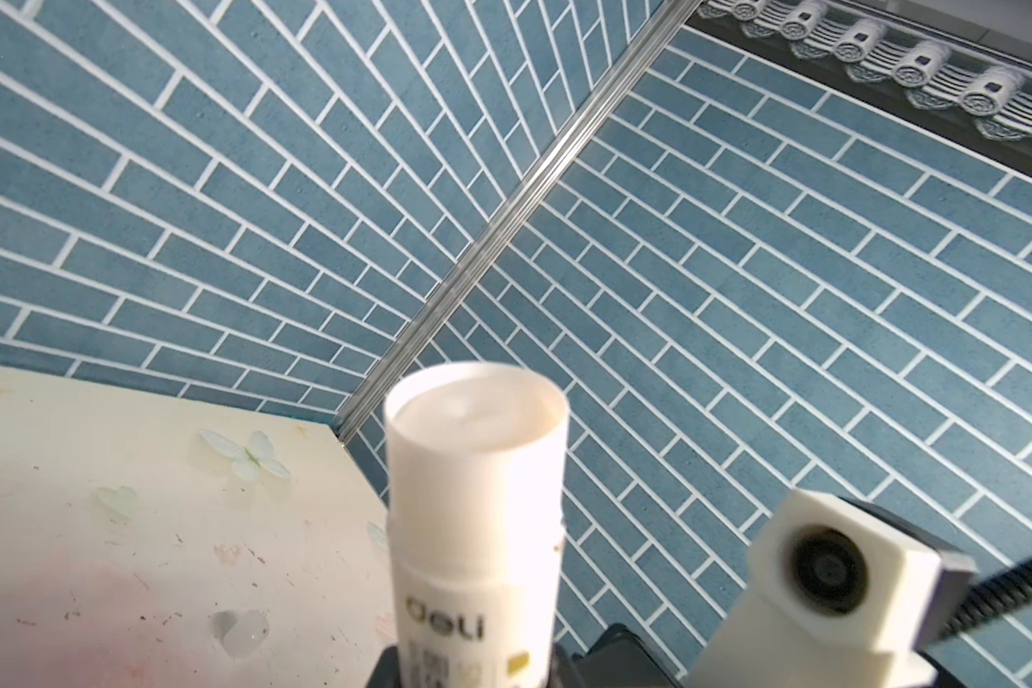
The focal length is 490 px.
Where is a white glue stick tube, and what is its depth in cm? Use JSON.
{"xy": [499, 500], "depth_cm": 6.0}
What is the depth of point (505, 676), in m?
0.07
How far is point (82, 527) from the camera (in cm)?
38.4
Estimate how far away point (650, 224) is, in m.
0.72
